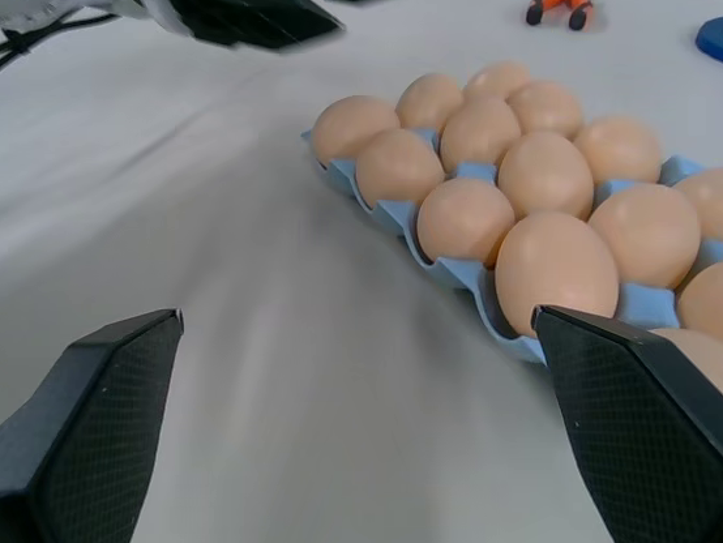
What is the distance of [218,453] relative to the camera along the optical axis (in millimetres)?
177

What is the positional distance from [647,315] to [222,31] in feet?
0.691

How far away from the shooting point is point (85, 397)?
0.206 ft

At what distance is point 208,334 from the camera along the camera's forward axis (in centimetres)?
21.8

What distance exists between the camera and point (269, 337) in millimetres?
216

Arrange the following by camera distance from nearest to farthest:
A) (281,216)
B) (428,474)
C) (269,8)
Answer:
(428,474), (269,8), (281,216)

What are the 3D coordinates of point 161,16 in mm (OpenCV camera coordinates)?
(-93, -118, 235)

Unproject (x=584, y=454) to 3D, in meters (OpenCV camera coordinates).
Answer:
(0.037, 0.030, 0.086)

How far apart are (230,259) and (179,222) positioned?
1.77 inches

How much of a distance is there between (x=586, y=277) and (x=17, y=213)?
0.297m

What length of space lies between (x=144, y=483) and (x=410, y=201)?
0.184 metres

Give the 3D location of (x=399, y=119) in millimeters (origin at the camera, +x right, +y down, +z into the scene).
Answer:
(22, -87, 299)

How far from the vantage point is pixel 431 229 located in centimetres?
21.2

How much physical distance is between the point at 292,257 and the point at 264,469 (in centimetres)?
11.1

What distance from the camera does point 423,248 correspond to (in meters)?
0.219

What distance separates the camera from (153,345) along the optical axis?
0.086 m

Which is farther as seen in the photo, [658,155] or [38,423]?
[658,155]

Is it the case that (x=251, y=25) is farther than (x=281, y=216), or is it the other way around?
(x=281, y=216)

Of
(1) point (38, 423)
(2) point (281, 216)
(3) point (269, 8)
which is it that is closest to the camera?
(1) point (38, 423)

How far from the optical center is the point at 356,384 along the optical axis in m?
0.198

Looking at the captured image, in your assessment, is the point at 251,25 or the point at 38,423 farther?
the point at 251,25

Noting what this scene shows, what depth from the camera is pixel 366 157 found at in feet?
0.823
